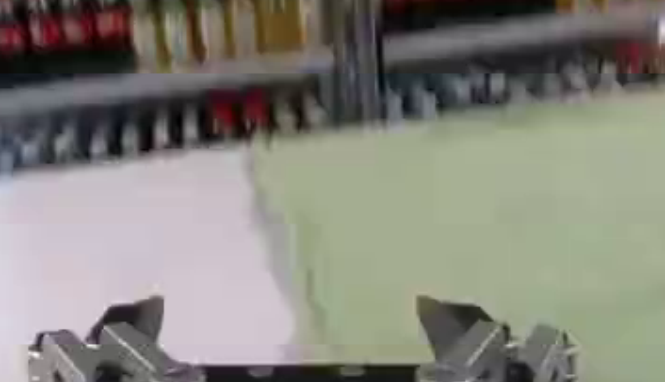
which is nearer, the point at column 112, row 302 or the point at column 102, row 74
the point at column 112, row 302

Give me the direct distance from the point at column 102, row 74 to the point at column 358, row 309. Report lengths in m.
1.087 m

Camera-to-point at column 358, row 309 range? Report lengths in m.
0.407 m

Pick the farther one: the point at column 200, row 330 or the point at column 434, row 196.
the point at column 434, row 196

